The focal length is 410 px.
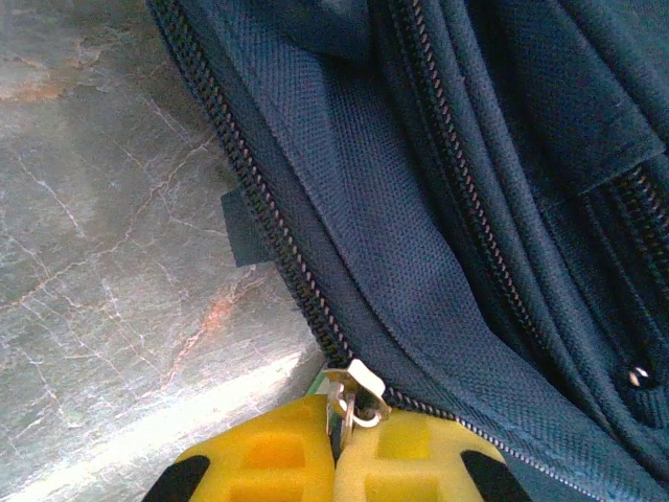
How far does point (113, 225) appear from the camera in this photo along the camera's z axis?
14.4cm

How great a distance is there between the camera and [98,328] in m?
0.146

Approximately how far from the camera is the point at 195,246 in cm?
16.3

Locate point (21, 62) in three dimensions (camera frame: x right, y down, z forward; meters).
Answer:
(-0.092, -0.057, 0.122)

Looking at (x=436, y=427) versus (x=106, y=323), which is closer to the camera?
(x=436, y=427)

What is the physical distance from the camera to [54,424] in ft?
0.468

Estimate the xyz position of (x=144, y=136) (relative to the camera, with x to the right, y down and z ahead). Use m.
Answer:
(-0.066, -0.041, 0.145)

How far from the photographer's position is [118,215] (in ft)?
0.473

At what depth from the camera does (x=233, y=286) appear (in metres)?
0.176

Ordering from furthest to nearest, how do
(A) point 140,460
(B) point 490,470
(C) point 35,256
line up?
(A) point 140,460
(C) point 35,256
(B) point 490,470

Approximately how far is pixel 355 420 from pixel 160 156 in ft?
0.396

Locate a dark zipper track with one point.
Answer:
[261,209]

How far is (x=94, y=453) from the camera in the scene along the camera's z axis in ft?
0.499

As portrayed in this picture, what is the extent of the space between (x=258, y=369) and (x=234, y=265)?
0.171ft

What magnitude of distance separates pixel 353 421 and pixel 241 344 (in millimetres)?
119

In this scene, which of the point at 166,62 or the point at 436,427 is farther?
the point at 166,62

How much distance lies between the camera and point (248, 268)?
17.8 centimetres
